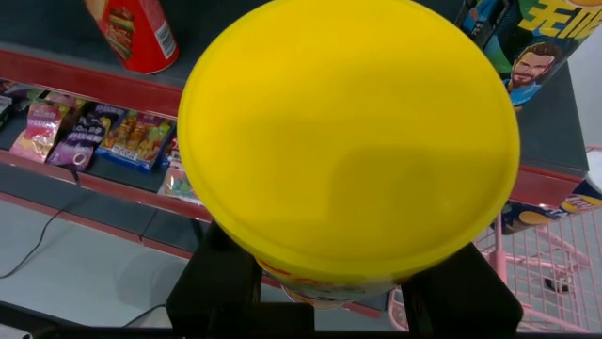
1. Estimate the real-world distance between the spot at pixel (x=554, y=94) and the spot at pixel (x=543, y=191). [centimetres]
11.0 centimetres
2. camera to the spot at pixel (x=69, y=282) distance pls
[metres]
1.165 metres
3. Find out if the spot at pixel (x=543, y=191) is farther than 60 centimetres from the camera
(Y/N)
N
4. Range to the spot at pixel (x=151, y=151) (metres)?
0.775 metres
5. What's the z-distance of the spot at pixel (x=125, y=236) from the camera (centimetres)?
116.0 centimetres
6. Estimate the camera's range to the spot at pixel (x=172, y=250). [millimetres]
1128 millimetres
